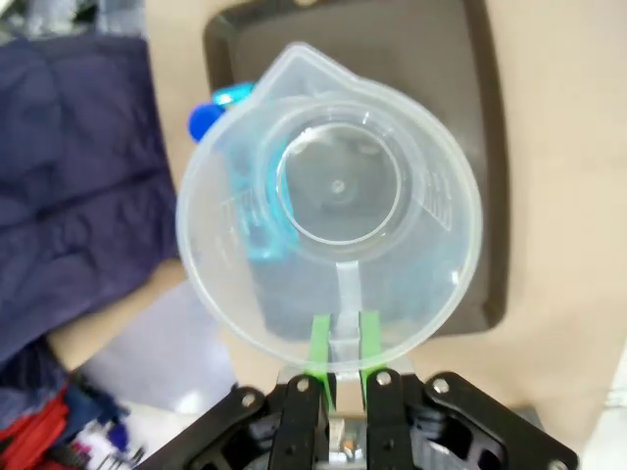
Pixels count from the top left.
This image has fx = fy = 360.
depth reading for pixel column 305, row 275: 17 cm
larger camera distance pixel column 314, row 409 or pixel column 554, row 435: pixel column 554, row 435
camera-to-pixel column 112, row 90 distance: 37 cm
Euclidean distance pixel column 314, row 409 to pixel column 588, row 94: 40 cm
